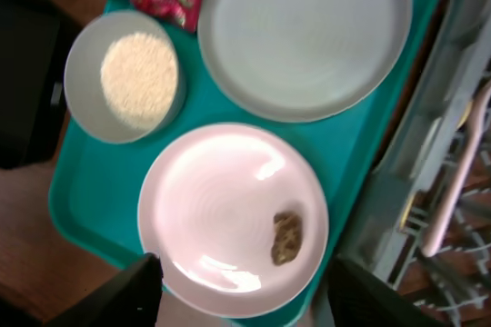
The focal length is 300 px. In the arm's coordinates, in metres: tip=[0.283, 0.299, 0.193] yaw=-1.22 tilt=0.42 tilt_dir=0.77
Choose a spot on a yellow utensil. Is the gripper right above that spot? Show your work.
Yellow utensil: at (465, 163)
Going straight down, the gripper lands at: (280, 190)
Error right in the picture ≈ 0.134 m
Error up in the picture ≈ 0.031 m
Picture right, in the arm's axes = (cos(yaw), sin(yaw)) = (cos(-1.22), sin(-1.22)) = (0.344, -0.939)
Picture up, in the arm's axes = (-sin(yaw), cos(yaw)) = (0.939, 0.344)
Move = error right × picture right + error up × picture up = 0.134 × (0.344, -0.939) + 0.031 × (0.939, 0.344) = (0.075, -0.115) m
New position = tip + move = (0.283, 0.299) + (0.075, -0.115) = (0.358, 0.184) m
Length of the move = √(0.075² + (-0.115)²) = 0.137 m
Lined up (within 0.02 m)? 0.137 ≥ 0.02, so no
